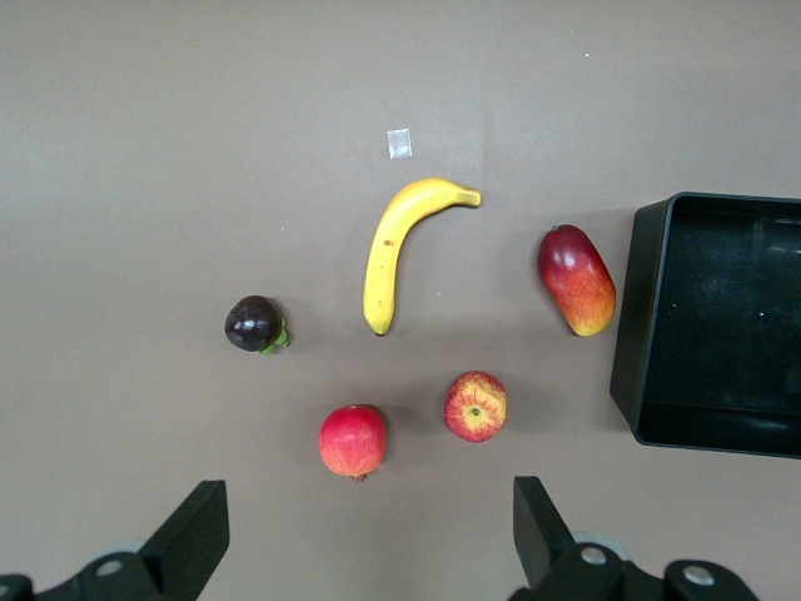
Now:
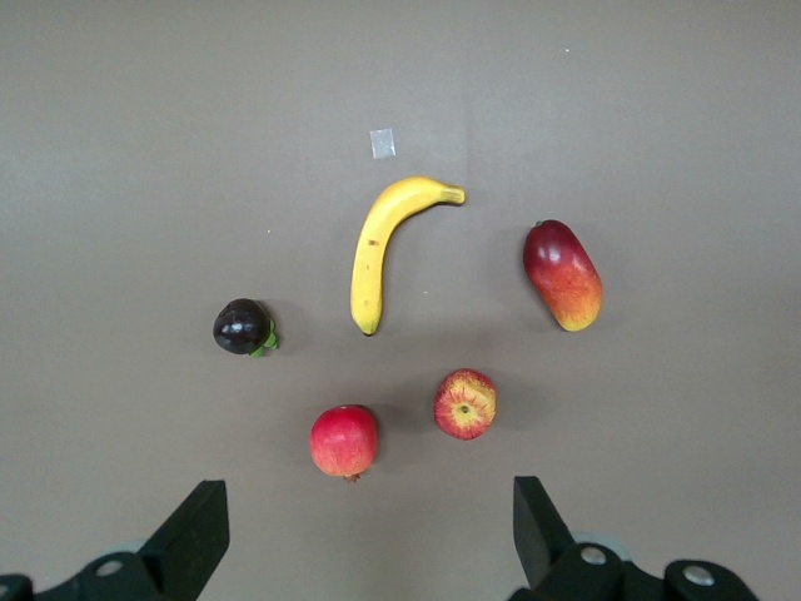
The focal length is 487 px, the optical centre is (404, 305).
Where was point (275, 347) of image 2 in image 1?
[286, 345]
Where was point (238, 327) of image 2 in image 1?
[250, 324]
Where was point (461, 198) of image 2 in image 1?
[477, 200]
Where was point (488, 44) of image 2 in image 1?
[508, 47]
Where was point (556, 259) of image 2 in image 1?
[571, 264]
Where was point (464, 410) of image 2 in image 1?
[475, 412]
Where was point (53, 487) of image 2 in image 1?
[57, 481]
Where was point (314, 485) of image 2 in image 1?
[321, 484]
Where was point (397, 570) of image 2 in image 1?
[402, 571]
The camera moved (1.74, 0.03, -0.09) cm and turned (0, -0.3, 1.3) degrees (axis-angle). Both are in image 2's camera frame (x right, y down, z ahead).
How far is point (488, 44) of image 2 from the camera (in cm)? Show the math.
In image 1: (508, 47)
Lens distortion: small
Corrected for the turn = (508, 47) rotated by (0, 0.3, -1.3) degrees = (505, 44)
Parallax in x = 505 - 488 = 17 px
Pixels from centre = 505 - 404 = 101 px
Depth = (focal length * move right - pixels from centre * move ahead) / parallax = (487 * 1.74 - 101 * (-0.09)) / 17 = (847.38 - (-9.09)) / 17 = 856.47 / 17 = 50.4 cm
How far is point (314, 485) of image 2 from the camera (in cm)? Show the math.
In image 1: (321, 484)
Lens distortion: small
Corrected for the turn = (321, 484) rotated by (0, 0.3, -1.3) degrees = (328, 486)
Parallax in x = 328 - 314 = 14 px
Pixels from centre = 328 - 404 = -76 px
Depth = (focal length * move right - pixels from centre * move ahead) / parallax = (487 * 1.74 - (-76) * (-0.09)) / 14 = (847.38 - 6.84) / 14 = 840.54 / 14 = 60.0 cm
